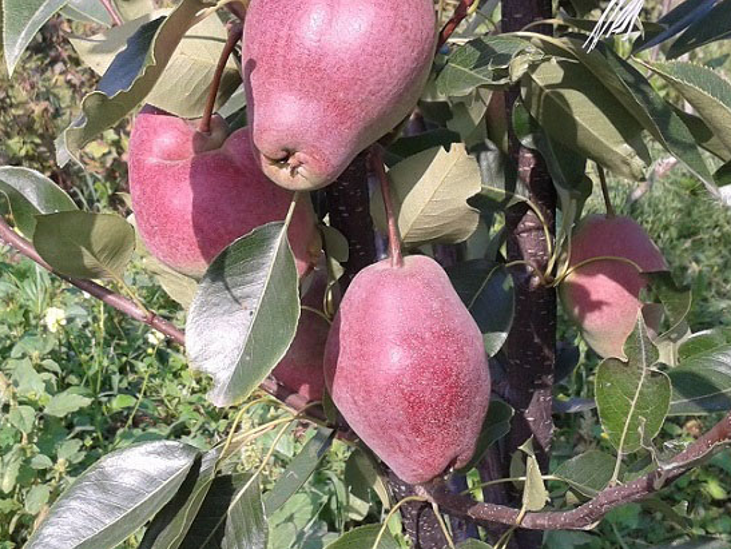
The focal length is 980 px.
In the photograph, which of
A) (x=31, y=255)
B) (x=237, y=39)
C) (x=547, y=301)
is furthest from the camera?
(x=547, y=301)

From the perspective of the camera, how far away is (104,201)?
9.42 feet

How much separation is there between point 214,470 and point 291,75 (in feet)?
1.09

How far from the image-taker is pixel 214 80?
559 mm

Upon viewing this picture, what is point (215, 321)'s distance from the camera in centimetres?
54

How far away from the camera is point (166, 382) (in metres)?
2.07

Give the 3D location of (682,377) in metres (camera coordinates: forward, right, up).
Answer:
(0.70, 0.22, -0.07)

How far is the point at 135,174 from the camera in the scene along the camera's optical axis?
0.60m

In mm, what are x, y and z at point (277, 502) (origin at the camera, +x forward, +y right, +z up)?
(782, -70, -181)

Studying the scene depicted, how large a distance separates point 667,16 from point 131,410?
5.14 feet

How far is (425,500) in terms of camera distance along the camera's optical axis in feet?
2.31

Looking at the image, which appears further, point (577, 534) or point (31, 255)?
point (577, 534)

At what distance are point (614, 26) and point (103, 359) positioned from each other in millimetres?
1756

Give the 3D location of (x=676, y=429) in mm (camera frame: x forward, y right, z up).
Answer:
(2084, 642, -319)

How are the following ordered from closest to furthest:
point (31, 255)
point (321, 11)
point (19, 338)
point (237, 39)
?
point (321, 11) < point (237, 39) < point (31, 255) < point (19, 338)

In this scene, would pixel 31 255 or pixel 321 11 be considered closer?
pixel 321 11

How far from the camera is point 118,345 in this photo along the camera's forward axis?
7.34 ft

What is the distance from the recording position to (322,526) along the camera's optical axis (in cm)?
171

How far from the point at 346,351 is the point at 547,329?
0.34 m

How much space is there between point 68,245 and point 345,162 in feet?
0.78

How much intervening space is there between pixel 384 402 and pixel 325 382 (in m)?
0.08

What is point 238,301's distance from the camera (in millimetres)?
538

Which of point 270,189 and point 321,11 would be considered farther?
point 270,189
